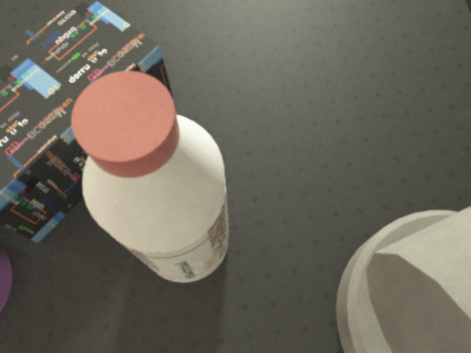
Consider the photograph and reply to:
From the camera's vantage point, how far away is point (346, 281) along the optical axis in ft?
0.79

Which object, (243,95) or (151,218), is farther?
(243,95)

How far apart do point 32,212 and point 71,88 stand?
7.5 centimetres

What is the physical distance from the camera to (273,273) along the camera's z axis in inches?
10.42

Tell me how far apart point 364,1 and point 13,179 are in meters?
0.29

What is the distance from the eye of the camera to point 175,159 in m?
0.14

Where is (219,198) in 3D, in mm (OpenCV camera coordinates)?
(-6, 9, 167)

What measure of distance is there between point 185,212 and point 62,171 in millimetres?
122

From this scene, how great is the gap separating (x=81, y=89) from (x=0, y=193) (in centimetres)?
6.9

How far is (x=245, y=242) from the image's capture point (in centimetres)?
27.2

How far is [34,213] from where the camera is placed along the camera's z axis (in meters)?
0.25

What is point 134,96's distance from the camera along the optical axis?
0.414 feet

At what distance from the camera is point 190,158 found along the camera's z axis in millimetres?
148

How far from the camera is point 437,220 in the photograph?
0.789 feet

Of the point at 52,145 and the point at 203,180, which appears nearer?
the point at 203,180

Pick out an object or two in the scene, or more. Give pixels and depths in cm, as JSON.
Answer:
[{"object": "bottle", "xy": [154, 182], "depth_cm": 13.9}]

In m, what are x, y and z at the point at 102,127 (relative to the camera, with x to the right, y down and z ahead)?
(-0.038, -0.014, 0.123)

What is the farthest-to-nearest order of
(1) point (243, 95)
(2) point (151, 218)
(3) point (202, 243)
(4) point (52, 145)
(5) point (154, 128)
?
(1) point (243, 95), (4) point (52, 145), (3) point (202, 243), (2) point (151, 218), (5) point (154, 128)
